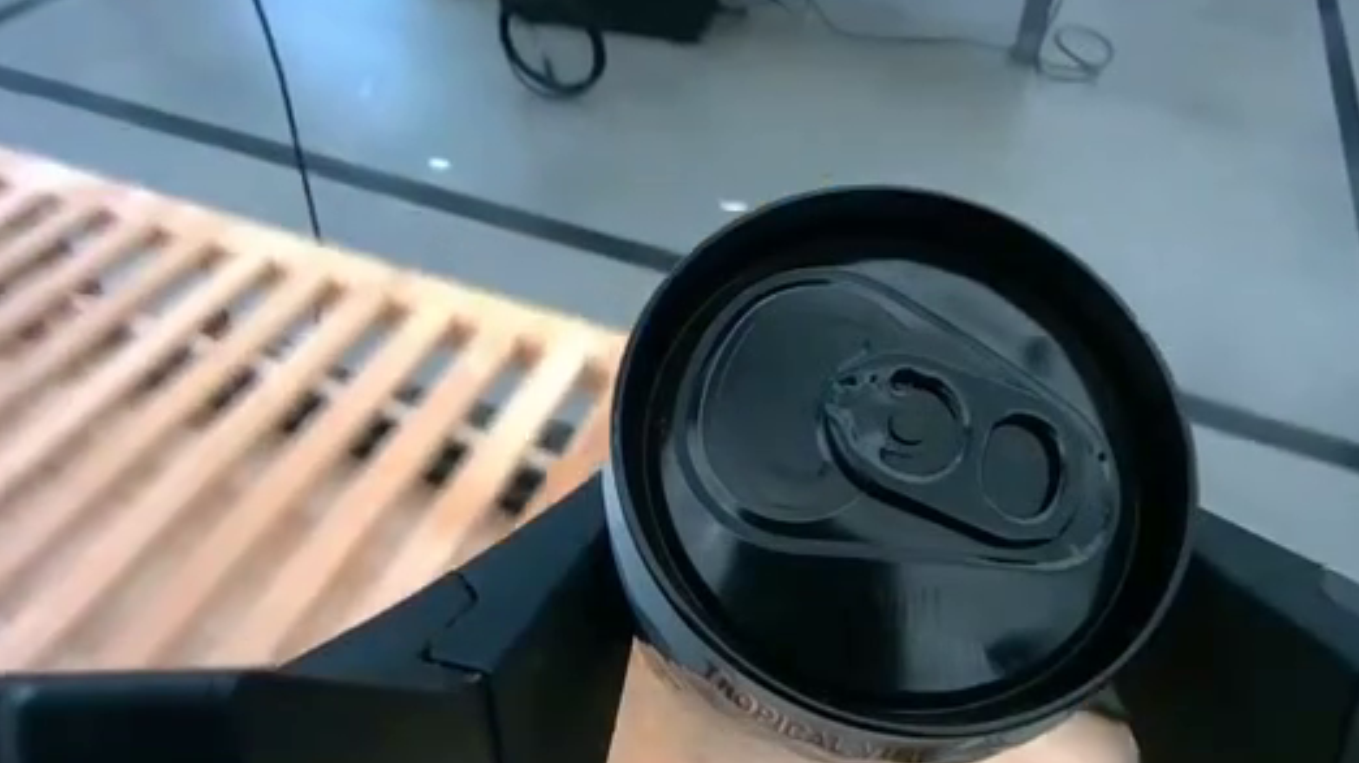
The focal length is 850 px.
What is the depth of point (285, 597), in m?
0.228
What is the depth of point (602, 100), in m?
2.248
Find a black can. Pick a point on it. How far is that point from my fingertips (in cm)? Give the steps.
Where the fingertips would meet: pixel (872, 495), depth ~ 10.9 cm
Black can: pixel (904, 467), depth ~ 7.9 cm
Forward = object depth - fingertip depth = 7.9 - 10.9 = -3.0 cm
Right of the fingertips ~ 0.0 cm
Down from the fingertips ~ -0.8 cm
Straight-line distance = sqrt(forward**2 + right**2 + down**2) = sqrt((-3.0)**2 + 0.0**2 + (-0.8)**2) = 3.1 cm
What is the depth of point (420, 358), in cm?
29.5
